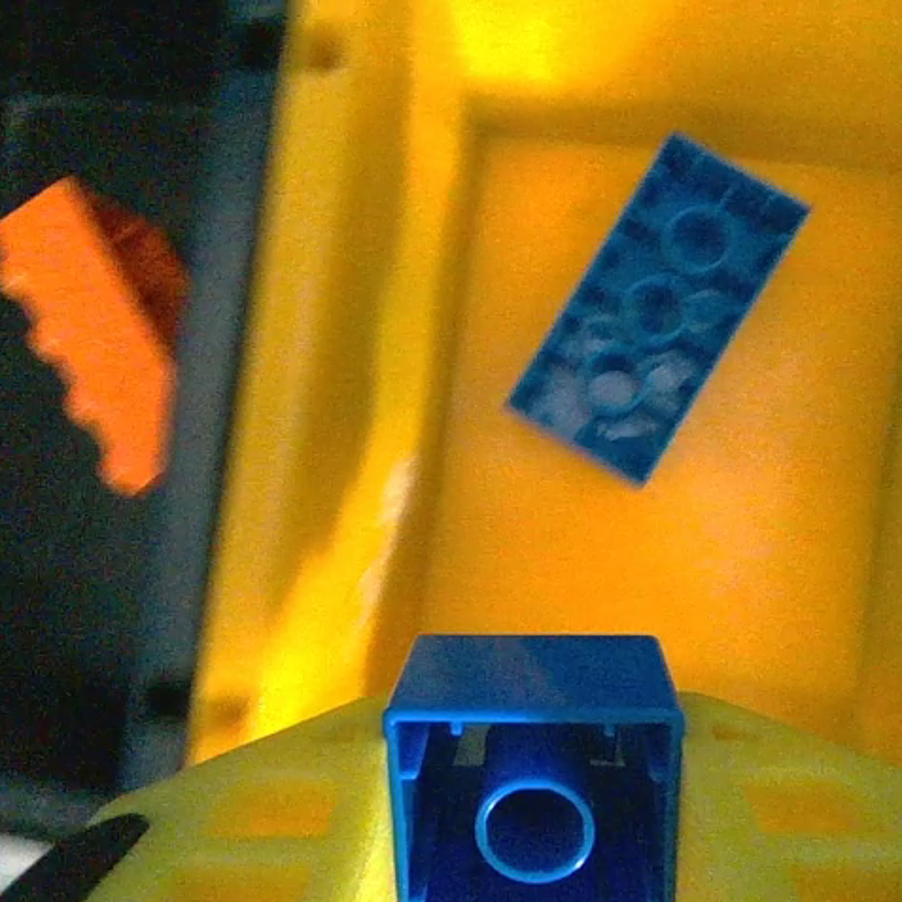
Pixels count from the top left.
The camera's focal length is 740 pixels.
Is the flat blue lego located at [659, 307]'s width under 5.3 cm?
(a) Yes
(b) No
a
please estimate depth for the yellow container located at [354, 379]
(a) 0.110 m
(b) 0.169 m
a
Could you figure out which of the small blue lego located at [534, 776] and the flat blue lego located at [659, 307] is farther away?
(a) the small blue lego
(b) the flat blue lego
b
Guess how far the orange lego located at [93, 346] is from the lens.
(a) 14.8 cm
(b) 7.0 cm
a
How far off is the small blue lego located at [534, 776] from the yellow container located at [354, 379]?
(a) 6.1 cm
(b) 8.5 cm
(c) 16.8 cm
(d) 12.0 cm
a
